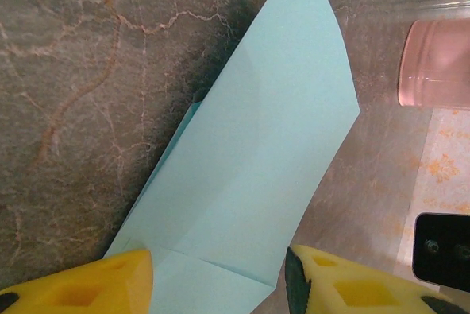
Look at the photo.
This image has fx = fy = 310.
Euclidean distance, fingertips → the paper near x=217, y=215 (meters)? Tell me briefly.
The straight-line distance between the gripper tips and the paper near x=217, y=215 is 0.023 meters.
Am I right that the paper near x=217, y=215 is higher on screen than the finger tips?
Yes.
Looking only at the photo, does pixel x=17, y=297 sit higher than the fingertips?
No.
